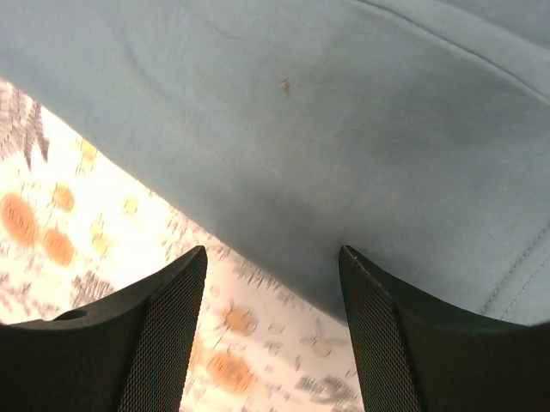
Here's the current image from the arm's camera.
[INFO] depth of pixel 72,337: 0.052 metres.
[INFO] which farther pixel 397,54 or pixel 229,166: Pixel 229,166.
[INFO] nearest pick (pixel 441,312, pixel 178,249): Pixel 441,312.
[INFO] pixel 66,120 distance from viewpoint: 0.199 metres.
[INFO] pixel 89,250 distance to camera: 0.220 metres.
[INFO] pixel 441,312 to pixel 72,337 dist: 0.075 metres.
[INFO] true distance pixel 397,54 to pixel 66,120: 0.185 metres.
